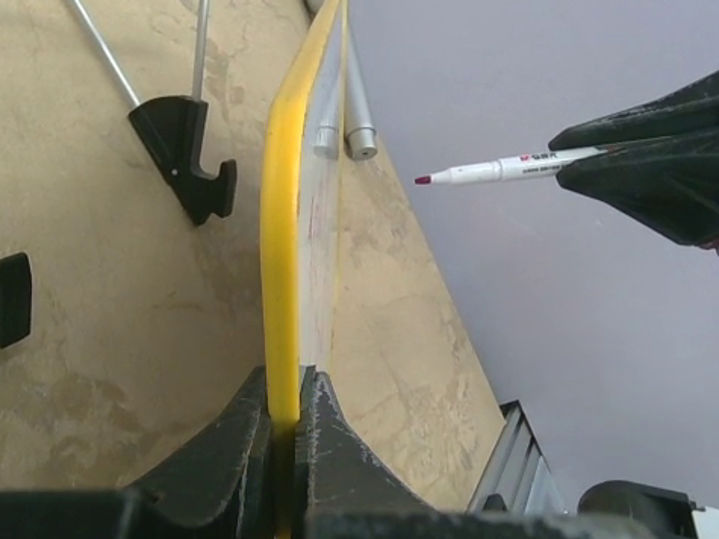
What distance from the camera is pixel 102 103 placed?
0.30 m

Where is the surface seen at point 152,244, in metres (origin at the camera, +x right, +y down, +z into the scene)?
(-0.105, -0.013, 0.293)

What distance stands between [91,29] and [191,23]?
11.4 cm

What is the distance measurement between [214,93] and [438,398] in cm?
31.8

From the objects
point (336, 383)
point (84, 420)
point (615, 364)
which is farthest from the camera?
point (615, 364)

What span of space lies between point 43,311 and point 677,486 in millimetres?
679

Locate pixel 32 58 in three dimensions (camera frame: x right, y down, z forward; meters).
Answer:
(-0.155, -0.100, 0.271)

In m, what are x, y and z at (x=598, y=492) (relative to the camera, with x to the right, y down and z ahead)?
(0.168, 0.157, 0.417)

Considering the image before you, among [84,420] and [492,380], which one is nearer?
[84,420]

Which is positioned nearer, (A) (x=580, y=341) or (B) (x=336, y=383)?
(B) (x=336, y=383)

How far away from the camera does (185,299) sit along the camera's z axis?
0.975ft

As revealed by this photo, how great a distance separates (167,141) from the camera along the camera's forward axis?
31.3cm

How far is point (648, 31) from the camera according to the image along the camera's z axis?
601 millimetres

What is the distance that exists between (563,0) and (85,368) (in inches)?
23.40

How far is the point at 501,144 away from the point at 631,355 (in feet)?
0.88

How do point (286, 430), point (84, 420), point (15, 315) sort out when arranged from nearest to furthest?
point (286, 430) < point (15, 315) < point (84, 420)

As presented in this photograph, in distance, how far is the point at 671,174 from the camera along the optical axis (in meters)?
0.25

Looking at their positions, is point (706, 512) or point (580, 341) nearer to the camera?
point (706, 512)

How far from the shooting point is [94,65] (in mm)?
307

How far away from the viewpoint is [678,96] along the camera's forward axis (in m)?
0.25

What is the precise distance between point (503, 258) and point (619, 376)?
18.0cm

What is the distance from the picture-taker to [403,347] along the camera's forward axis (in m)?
0.51

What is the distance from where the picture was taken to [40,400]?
0.21 metres
